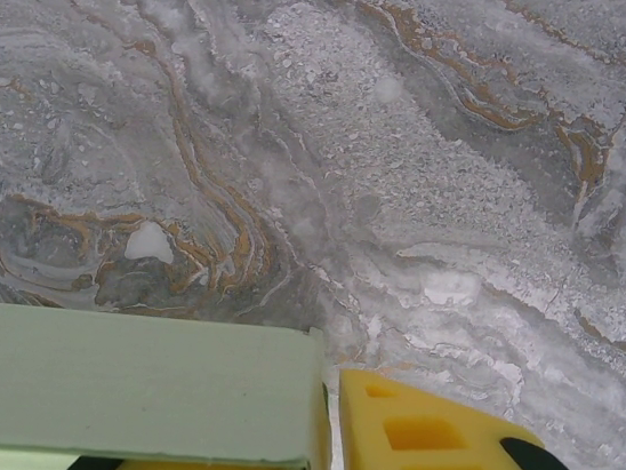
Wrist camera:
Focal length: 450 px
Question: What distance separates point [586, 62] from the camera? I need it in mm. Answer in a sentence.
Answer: Relative to the camera, point [586, 62] sits at a depth of 202mm.

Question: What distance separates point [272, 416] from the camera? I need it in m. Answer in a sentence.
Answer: The depth of point [272, 416] is 0.062m.

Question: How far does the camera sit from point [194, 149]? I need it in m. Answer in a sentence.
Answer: Point [194, 149] has a depth from the camera of 0.200m.

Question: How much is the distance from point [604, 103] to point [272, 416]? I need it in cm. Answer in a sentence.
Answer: The Euclidean distance from point [604, 103] to point [272, 416] measures 21.4cm.

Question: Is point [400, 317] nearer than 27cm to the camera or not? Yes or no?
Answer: yes

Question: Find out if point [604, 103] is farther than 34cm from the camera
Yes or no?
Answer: no

